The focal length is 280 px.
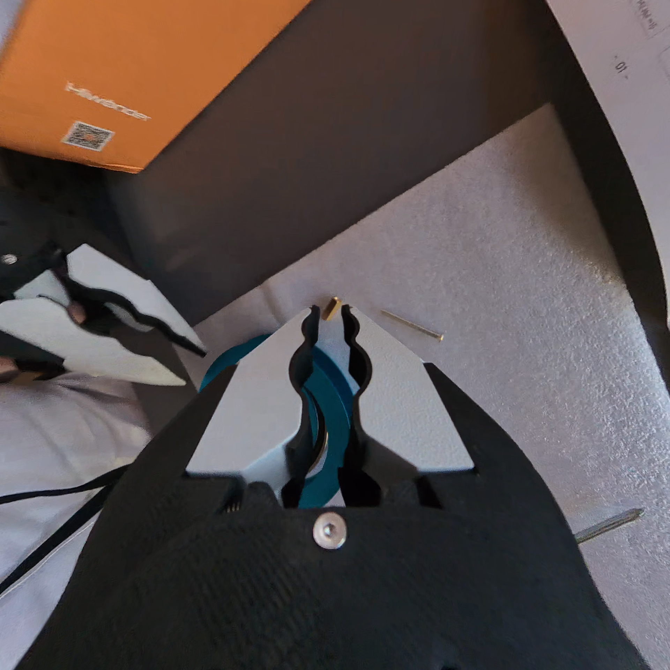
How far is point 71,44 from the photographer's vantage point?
118mm

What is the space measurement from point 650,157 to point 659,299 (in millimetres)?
58

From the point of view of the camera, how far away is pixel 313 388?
17.6 centimetres

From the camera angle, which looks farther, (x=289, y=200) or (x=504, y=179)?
(x=289, y=200)

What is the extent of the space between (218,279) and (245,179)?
7.3 cm

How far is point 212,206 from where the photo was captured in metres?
0.199

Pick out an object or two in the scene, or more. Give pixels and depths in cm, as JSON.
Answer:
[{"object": "dark table", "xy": [326, 144], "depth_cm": 15.9}, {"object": "brass spacer", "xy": [330, 308], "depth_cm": 17.6}, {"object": "long thin screw", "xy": [411, 325], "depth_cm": 16.1}, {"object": "wheel", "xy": [326, 399], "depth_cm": 17.4}, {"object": "orange box", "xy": [109, 65], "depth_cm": 13.2}, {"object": "mat", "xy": [507, 290], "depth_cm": 14.0}]

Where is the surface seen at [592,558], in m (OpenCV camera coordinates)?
(0.142, 0.123, 0.155)

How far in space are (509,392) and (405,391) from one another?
99 millimetres

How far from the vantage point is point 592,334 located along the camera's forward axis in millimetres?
131

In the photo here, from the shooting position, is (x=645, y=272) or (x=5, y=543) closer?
(x=645, y=272)

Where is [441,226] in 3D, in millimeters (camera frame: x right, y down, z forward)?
(55, -56, 145)

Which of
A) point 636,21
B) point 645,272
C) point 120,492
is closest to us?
point 120,492

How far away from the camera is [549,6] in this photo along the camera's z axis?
0.350 ft

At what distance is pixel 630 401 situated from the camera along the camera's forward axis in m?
0.132

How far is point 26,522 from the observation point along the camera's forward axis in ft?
0.815

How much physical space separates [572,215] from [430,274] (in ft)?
0.207

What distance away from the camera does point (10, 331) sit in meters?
0.151
